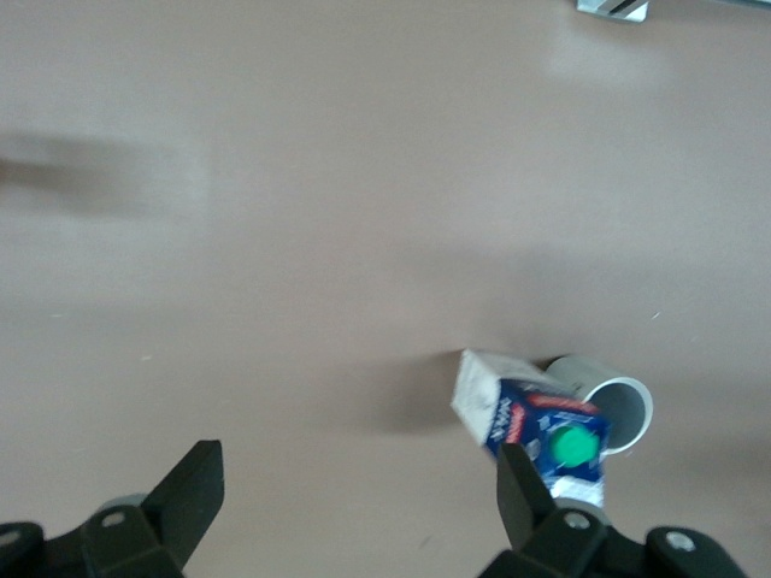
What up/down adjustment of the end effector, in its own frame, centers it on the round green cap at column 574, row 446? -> down: 7.3 centimetres
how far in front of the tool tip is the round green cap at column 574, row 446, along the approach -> approximately 19.3 centimetres
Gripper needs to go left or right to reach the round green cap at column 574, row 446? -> right
